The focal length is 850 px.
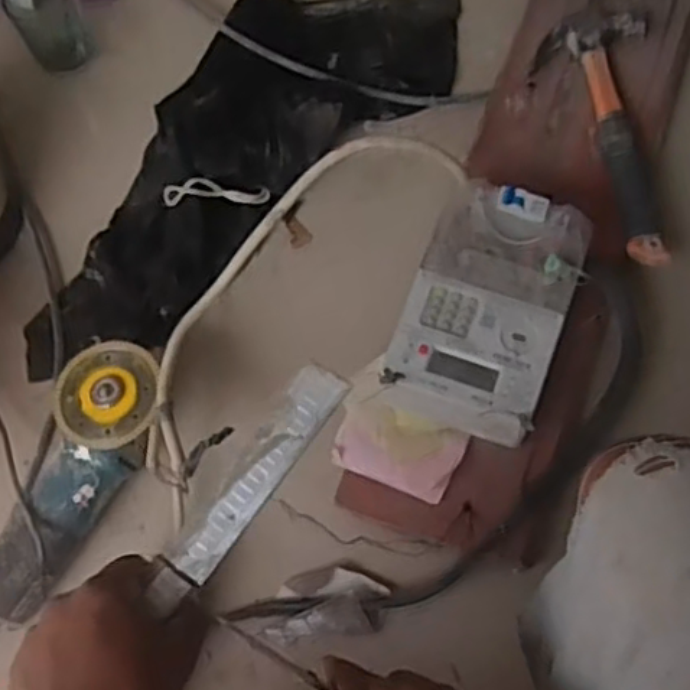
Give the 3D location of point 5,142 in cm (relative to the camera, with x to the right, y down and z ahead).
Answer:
(-38.5, -22.7, 102.2)

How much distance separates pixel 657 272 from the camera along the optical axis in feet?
2.605

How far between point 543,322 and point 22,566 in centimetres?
49.6

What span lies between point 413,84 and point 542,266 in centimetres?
32.9

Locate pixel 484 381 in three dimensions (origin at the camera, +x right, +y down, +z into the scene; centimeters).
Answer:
(11.7, 3.2, 69.6)

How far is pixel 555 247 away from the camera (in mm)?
739

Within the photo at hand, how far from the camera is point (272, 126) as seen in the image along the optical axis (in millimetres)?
899

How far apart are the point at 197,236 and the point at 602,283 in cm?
40.7

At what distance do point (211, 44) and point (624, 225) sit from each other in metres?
0.509

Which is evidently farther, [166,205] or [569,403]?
[166,205]

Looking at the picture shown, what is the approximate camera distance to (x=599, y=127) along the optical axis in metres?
0.855

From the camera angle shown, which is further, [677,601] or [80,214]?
[80,214]

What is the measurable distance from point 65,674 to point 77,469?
377 millimetres

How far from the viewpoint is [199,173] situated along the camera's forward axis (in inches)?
35.47

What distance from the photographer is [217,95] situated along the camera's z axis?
0.931 metres

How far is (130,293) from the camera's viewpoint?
886mm

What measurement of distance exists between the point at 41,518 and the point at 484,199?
482 mm

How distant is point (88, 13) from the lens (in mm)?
1058

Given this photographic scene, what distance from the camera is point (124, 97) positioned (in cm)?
102.9

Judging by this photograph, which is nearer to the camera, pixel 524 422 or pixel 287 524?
pixel 524 422

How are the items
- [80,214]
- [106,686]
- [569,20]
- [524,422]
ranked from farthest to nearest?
[80,214]
[569,20]
[524,422]
[106,686]

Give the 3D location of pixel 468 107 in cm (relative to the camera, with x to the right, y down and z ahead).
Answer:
(13.7, -25.5, 94.1)

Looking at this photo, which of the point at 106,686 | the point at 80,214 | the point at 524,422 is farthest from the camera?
the point at 80,214
